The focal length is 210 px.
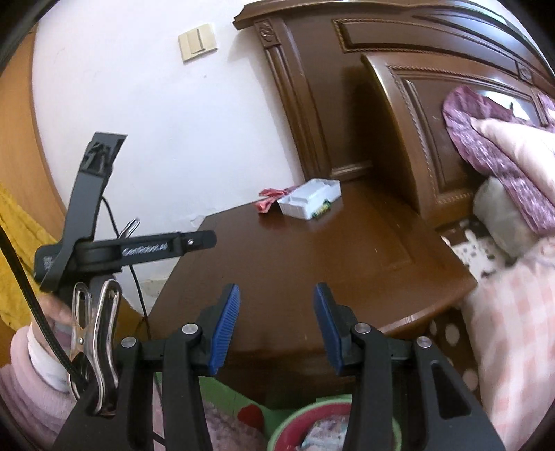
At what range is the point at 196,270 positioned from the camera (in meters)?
0.351

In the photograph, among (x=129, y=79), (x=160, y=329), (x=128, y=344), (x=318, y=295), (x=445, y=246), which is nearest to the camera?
(x=128, y=344)

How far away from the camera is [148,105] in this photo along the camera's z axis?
1.310 ft

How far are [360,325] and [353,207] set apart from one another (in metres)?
0.323

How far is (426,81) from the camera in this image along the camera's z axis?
25.3 centimetres

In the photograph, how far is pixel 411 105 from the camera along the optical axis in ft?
0.888

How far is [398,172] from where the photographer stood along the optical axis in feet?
1.101

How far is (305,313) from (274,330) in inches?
1.51

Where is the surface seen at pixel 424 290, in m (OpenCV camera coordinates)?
(0.157, 0.061, 0.183)

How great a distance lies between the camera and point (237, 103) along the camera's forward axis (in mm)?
416

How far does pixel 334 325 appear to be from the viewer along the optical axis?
0.080 meters

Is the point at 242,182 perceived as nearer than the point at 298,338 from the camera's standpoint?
No

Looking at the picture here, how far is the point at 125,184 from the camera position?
0.514 m

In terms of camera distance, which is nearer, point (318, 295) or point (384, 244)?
point (318, 295)

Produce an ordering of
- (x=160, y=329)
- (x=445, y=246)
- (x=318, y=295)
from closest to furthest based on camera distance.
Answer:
1. (x=318, y=295)
2. (x=445, y=246)
3. (x=160, y=329)

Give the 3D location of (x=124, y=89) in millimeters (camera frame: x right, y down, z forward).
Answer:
(-420, -393, 363)

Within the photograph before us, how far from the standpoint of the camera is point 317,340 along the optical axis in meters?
0.185

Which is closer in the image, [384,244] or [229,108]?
[384,244]

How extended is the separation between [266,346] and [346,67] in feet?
1.696

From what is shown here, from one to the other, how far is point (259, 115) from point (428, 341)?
495mm

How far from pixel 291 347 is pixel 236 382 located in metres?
0.245

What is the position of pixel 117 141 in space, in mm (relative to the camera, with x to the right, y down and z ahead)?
(-123, -70, 117)

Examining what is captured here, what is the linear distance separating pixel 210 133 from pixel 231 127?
0.181 ft
